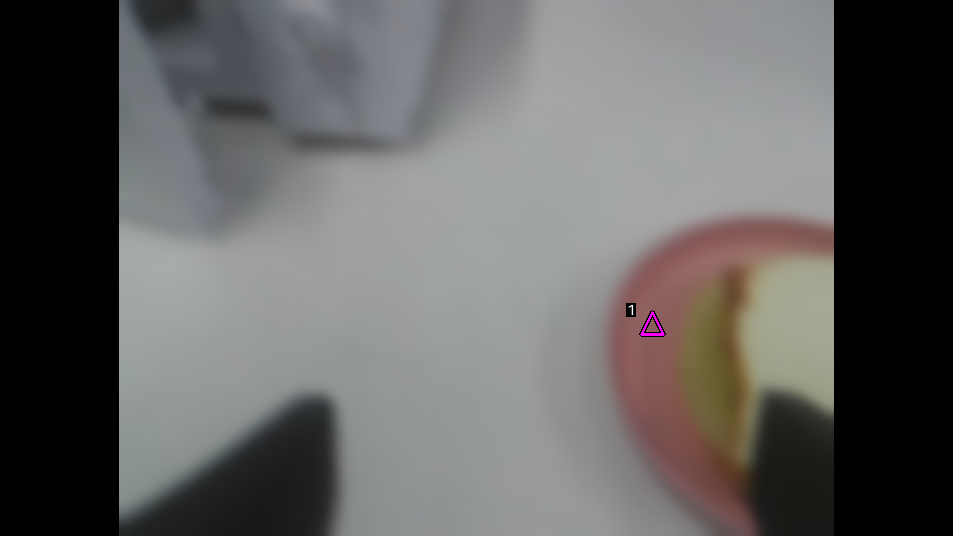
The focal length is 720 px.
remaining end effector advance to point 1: 27cm.
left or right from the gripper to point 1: Right.
